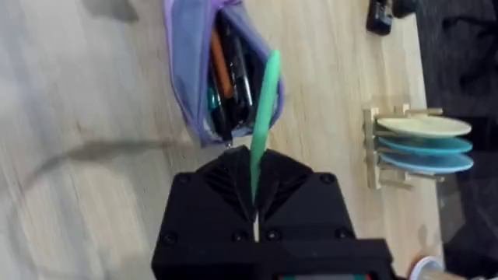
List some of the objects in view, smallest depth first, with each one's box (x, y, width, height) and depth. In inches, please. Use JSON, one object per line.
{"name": "purple pencil case", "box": [164, 0, 120, 145], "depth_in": 10.9}
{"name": "orange pen", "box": [211, 29, 22, 70], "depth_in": 12.2}
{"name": "black pen", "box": [207, 63, 26, 84], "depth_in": 12.2}
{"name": "black pen", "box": [222, 19, 32, 102], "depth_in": 12.6}
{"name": "blue plate", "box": [380, 153, 94, 21], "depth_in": 14.1}
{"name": "blue plate", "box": [378, 137, 94, 18], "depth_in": 14.4}
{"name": "cream plate", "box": [377, 115, 95, 23], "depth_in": 14.8}
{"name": "black plastic object", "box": [366, 0, 27, 36], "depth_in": 16.9}

